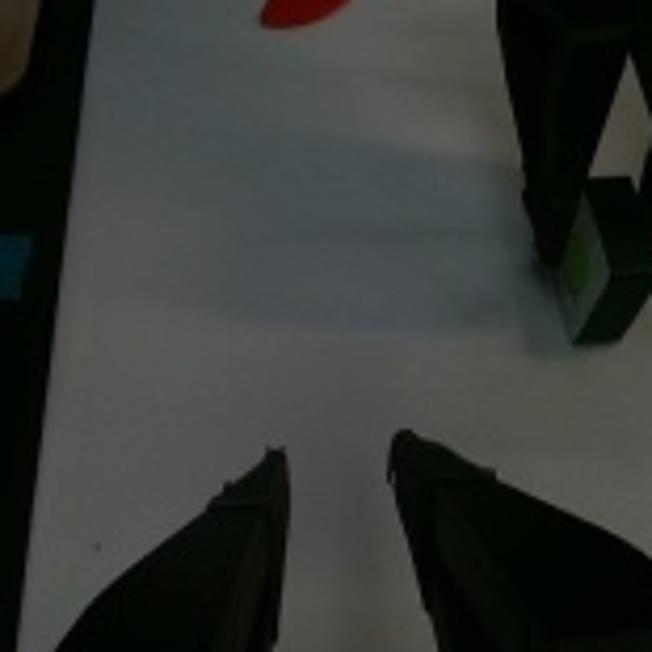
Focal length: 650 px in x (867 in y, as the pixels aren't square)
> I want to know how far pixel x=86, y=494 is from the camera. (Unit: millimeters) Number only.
223
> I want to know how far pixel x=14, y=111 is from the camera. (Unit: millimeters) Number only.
288
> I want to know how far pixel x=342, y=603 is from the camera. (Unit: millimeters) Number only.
213
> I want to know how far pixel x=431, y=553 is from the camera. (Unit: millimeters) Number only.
121
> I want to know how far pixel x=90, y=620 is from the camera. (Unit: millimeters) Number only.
80
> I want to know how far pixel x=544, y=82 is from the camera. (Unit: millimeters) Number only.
211
